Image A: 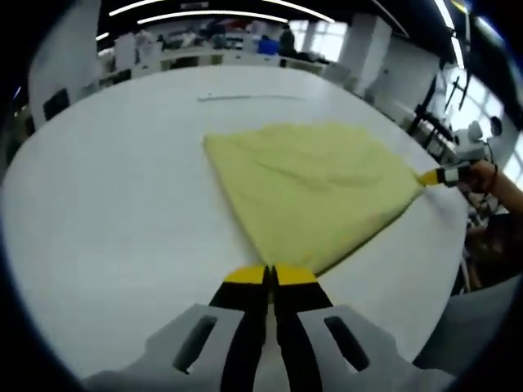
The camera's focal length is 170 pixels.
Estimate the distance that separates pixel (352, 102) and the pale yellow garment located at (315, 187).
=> 610 mm
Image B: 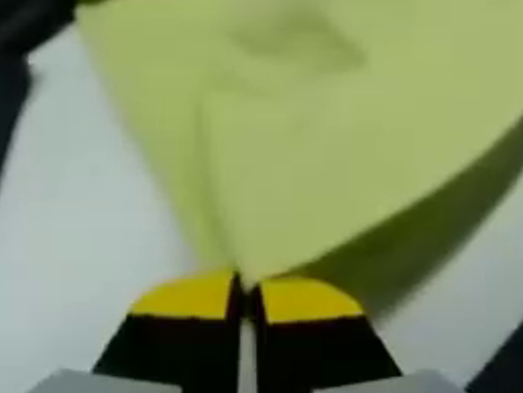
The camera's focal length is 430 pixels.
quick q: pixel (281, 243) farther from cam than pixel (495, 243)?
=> nope
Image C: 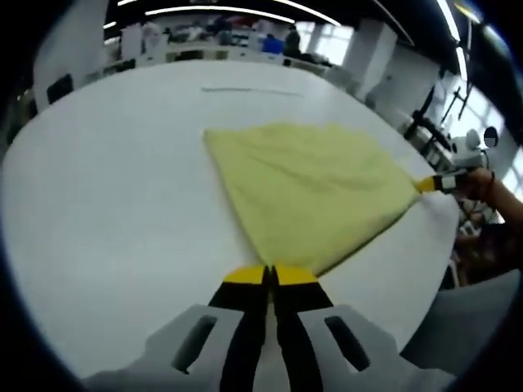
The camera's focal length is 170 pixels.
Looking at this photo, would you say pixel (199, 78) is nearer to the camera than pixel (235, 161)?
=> nope
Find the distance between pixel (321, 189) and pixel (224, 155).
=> 117 mm
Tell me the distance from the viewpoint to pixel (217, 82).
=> 403 mm
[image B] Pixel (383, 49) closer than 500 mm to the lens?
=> yep
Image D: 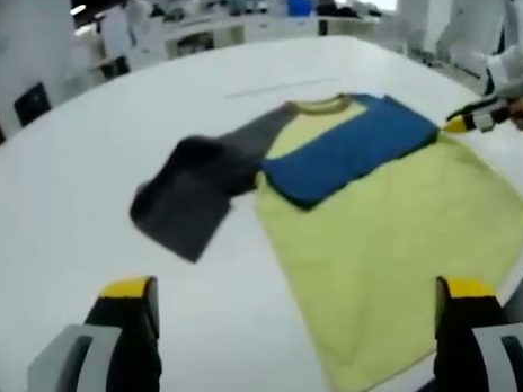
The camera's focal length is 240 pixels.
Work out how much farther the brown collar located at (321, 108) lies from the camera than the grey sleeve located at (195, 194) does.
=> 126 mm
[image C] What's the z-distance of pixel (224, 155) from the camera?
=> 197 mm
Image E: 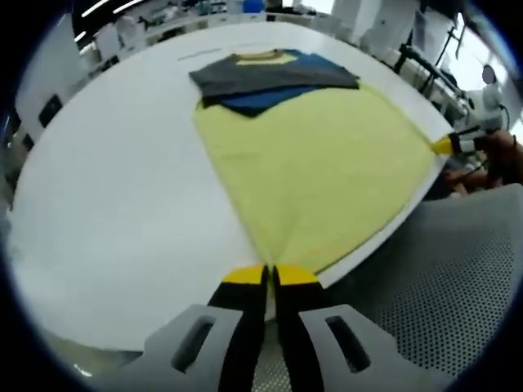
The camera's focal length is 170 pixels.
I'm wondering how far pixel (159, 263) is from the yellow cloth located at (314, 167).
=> 176 mm
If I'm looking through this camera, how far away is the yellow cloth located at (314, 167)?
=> 173 mm
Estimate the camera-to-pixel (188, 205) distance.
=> 149 mm
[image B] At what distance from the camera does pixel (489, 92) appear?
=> 176 mm
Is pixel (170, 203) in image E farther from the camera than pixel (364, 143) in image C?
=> nope
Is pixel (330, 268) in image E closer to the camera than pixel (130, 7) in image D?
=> yep
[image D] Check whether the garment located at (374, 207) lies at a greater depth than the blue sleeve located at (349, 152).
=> nope
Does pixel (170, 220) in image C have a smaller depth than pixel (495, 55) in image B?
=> yep
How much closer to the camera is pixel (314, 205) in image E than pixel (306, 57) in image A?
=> 1927 mm
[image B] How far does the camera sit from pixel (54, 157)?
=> 196 mm
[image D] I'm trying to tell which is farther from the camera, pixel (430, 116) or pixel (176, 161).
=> pixel (430, 116)
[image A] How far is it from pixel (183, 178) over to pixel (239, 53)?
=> 2305 mm
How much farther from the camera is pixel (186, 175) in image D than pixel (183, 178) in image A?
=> 113 mm
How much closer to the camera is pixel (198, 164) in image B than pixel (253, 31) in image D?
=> 1756 mm
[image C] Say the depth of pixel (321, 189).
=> 188 mm
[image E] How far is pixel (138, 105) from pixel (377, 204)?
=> 403 mm
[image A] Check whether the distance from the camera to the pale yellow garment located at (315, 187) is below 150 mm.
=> nope
